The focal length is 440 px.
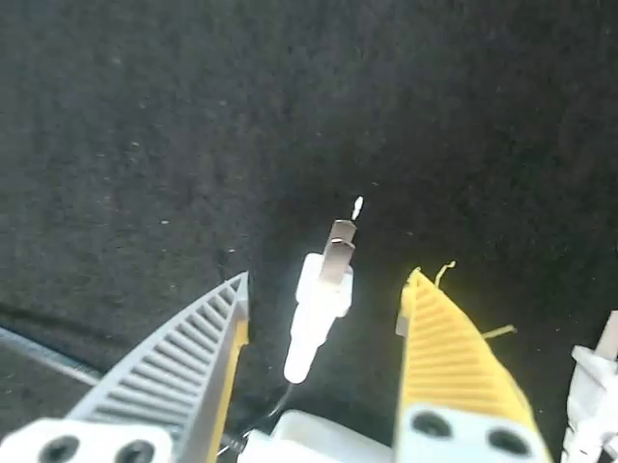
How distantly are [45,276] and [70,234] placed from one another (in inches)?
0.73

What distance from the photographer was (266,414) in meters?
0.16

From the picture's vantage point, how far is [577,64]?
124 millimetres

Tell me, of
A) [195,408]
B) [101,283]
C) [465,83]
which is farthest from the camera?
[101,283]

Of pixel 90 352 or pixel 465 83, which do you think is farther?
pixel 90 352

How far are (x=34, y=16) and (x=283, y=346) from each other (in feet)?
0.42

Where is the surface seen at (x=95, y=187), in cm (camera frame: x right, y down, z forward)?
(-6.6, -1.2, 14.4)

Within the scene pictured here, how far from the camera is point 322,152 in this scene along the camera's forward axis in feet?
0.44

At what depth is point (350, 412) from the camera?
155mm

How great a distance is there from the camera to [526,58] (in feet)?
0.41

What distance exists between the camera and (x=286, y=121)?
13.4 centimetres

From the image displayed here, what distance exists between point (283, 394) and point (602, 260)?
112 mm

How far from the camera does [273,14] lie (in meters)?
0.12

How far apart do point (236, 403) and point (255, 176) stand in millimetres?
83

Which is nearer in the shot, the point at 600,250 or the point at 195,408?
the point at 195,408

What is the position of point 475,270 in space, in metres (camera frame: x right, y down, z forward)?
(0.056, 0.014, 0.140)

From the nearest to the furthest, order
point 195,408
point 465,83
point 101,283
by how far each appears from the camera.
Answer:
point 195,408 < point 465,83 < point 101,283

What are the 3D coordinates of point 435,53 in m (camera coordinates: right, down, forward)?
(0.039, -0.049, 0.126)

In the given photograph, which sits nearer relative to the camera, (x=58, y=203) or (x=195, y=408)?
(x=195, y=408)

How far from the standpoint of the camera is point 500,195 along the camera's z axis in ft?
0.44

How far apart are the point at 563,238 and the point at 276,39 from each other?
106mm

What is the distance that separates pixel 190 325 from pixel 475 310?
0.09 m

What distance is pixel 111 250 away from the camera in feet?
0.49
